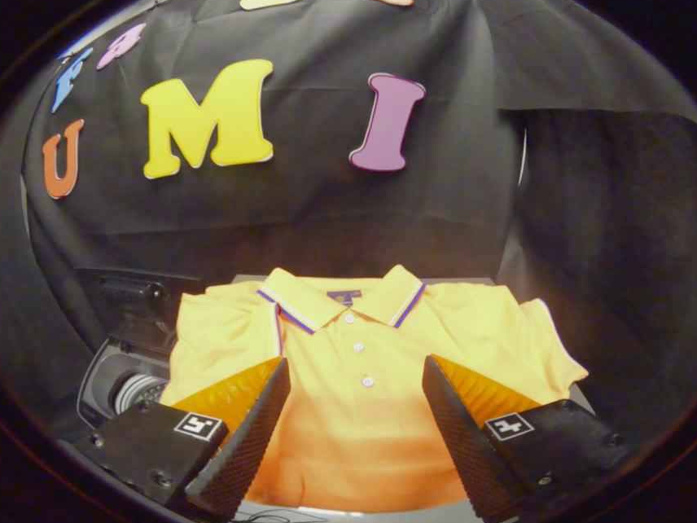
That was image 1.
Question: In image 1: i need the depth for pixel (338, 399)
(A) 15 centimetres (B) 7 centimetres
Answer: A

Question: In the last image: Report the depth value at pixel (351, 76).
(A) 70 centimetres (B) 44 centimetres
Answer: B

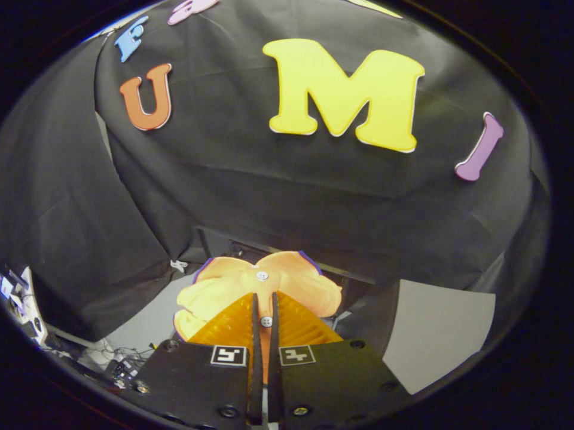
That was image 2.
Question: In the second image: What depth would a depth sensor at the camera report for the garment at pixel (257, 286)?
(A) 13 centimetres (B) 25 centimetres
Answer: A

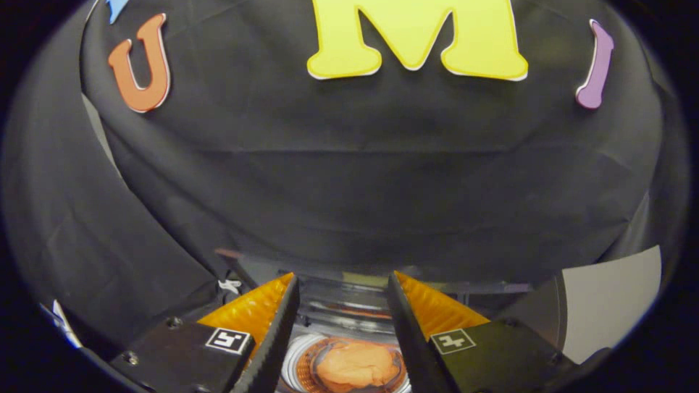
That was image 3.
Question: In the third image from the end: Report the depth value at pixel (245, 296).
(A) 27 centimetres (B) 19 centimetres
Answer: A

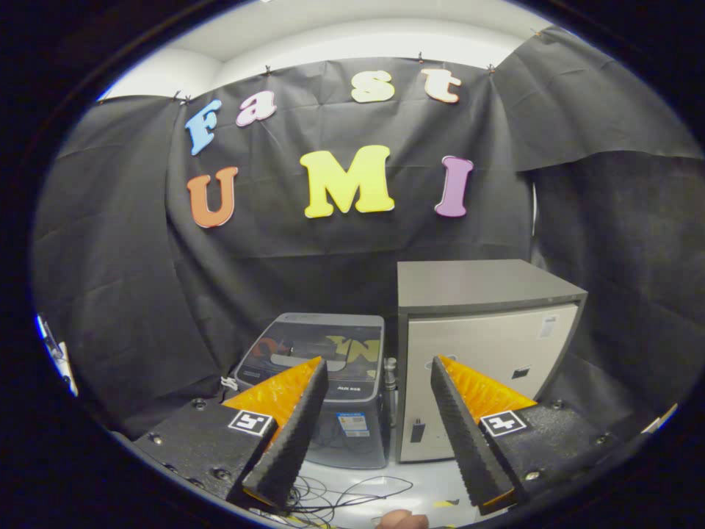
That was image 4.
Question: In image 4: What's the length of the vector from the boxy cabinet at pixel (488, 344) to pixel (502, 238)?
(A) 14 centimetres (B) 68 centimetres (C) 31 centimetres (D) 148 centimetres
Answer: B

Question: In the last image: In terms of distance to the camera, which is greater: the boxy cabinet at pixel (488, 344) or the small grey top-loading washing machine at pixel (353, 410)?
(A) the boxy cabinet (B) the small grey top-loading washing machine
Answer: B

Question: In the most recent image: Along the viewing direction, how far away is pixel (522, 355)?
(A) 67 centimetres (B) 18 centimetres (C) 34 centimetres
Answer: C

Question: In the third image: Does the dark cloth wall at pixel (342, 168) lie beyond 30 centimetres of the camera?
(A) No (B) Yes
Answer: B

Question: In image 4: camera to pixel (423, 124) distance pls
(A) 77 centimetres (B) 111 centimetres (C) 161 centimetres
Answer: A

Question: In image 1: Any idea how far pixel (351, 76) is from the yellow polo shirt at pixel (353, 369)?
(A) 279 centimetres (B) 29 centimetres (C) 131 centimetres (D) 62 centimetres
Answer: D

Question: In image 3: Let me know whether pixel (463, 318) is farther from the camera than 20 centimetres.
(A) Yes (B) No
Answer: B

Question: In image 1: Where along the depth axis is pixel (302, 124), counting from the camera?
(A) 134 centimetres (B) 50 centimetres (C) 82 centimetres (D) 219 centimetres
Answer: B

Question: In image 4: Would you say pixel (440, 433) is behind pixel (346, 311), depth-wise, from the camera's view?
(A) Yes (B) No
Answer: B

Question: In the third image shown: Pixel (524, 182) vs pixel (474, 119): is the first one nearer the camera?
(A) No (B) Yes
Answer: A

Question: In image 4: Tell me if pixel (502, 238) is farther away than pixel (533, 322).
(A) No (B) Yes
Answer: B

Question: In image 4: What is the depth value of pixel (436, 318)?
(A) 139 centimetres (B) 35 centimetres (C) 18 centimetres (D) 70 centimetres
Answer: B

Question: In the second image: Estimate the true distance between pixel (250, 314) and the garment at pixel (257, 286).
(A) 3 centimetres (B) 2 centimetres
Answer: A

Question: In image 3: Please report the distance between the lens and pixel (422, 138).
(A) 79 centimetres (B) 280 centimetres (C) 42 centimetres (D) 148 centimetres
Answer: C

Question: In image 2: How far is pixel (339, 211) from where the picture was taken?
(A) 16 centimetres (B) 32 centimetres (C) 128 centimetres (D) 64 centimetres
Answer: D

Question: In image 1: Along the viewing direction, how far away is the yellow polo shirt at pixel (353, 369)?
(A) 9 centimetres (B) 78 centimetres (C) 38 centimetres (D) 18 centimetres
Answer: D

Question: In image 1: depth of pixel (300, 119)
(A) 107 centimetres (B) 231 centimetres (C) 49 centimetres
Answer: C

